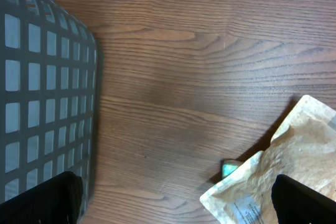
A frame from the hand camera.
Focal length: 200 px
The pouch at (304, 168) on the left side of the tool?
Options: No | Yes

No

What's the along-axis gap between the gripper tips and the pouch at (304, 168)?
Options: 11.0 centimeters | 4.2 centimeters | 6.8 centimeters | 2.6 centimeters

11.0 centimeters

